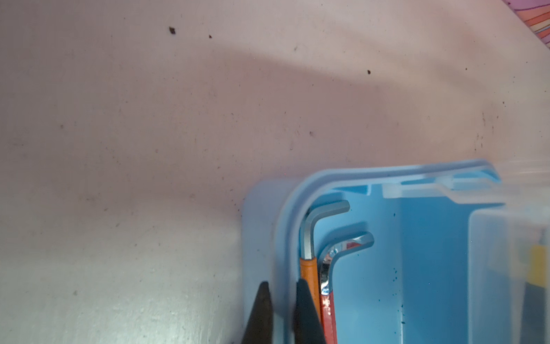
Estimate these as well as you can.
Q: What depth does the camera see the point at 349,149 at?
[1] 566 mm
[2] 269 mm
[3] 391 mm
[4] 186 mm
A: [4] 186 mm
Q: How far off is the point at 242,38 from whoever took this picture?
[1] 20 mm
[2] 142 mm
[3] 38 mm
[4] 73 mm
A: [2] 142 mm
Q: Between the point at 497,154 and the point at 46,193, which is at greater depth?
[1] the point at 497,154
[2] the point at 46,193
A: [1] the point at 497,154
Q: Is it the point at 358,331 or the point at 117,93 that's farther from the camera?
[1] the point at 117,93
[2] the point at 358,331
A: [2] the point at 358,331
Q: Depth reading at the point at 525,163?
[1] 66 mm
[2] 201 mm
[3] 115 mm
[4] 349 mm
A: [4] 349 mm
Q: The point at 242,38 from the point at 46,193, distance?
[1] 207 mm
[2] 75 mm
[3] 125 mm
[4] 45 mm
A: [3] 125 mm
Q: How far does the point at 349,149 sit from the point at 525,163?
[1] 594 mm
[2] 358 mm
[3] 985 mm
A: [2] 358 mm
